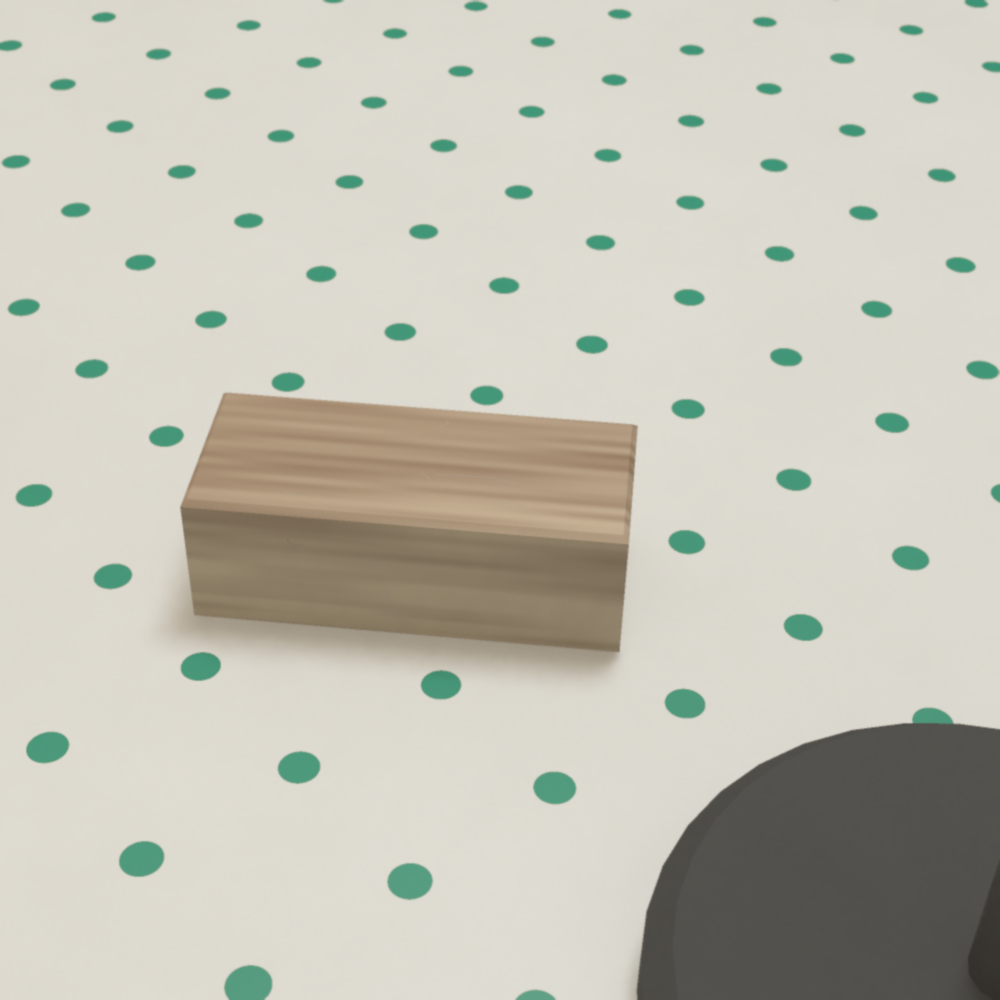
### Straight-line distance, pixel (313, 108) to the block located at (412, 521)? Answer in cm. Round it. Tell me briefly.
approx 24 cm

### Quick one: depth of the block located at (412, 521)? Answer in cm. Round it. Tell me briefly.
About 35 cm from the camera.

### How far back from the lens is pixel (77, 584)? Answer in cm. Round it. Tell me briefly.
38 cm from the camera.

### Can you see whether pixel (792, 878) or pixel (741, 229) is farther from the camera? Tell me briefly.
Pixel (741, 229) is further away.

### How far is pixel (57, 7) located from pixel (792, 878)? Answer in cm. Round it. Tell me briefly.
They're about 43 cm apart.

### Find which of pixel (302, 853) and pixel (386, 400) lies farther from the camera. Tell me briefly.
Pixel (386, 400) is deeper.

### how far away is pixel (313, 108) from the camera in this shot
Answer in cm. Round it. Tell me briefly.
Roughly 54 cm.

